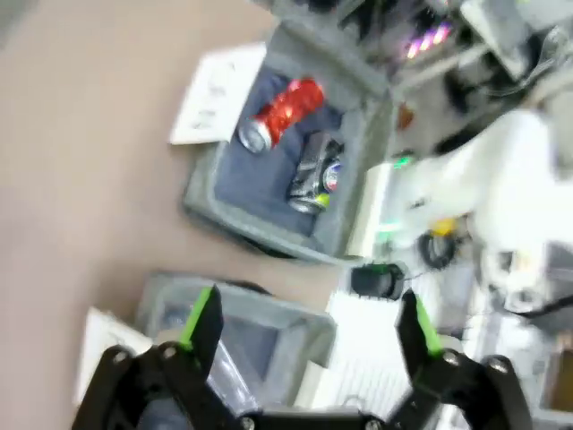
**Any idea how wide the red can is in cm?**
4.1

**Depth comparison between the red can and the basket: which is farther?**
red can

